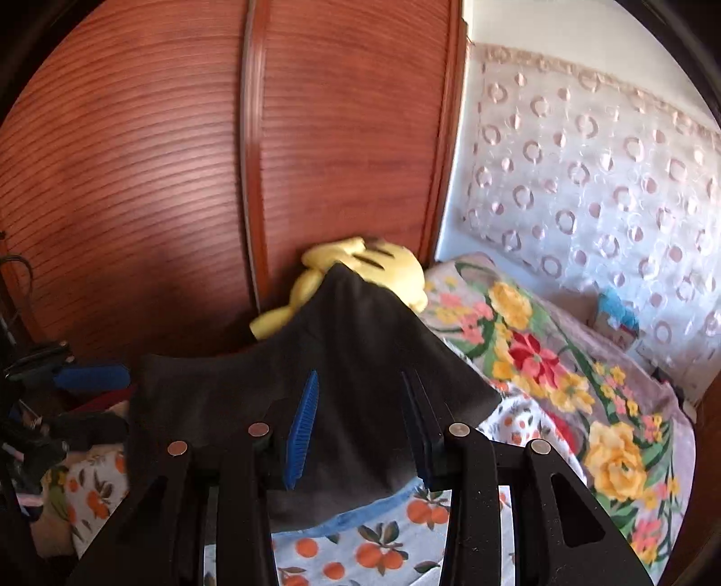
**Question:** Please determine whether point (367, 135) is closer to the camera than point (287, 137). Reply YES or NO.
**Answer:** NO

**Question:** Which is at a greater distance from the camera, point (577, 212) or point (267, 89)?
**Answer:** Point (577, 212)

**Question:** What's the camera-distance offset of point (562, 255) beyond point (273, 171)?
**Answer:** Around 7.8 inches

**Question:** How far away does point (335, 144) sit from the point where this was shot?
**Answer:** Around 17.6 inches

**Question:** distance point (267, 89) and point (287, 137)
**Answer:** Around 3.7 inches

